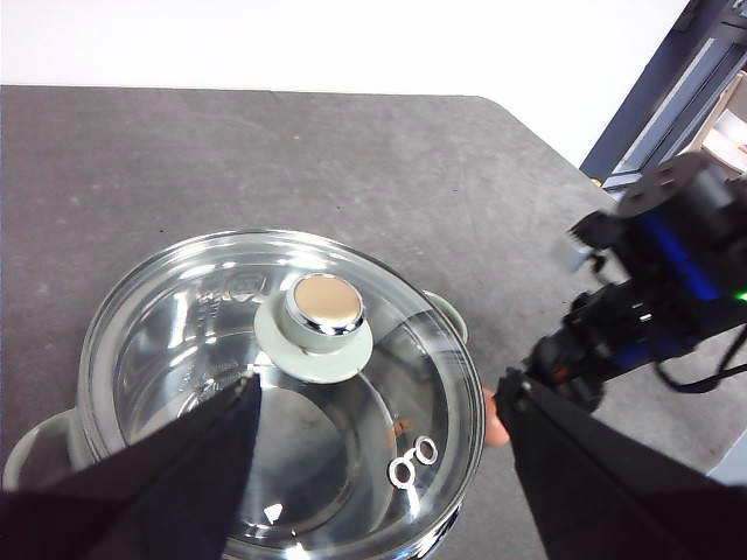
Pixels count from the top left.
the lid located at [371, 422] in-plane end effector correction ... Left by 0.8 centimeters, down by 17.1 centimeters
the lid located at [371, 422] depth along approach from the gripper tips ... 22.5 centimeters
